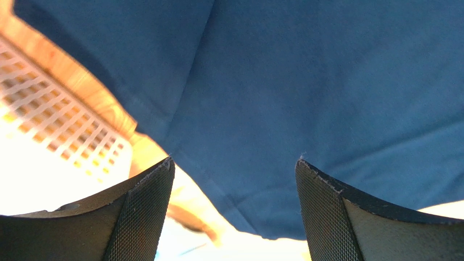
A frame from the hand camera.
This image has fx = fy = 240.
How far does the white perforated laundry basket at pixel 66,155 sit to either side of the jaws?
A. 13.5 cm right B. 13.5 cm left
B
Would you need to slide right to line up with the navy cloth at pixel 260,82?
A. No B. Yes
B
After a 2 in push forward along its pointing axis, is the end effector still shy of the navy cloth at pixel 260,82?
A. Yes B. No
A
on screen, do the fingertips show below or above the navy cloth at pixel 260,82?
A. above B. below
B
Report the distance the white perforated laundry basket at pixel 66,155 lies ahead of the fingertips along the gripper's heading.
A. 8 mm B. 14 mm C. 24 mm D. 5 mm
C
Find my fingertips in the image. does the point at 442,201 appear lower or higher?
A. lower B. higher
A
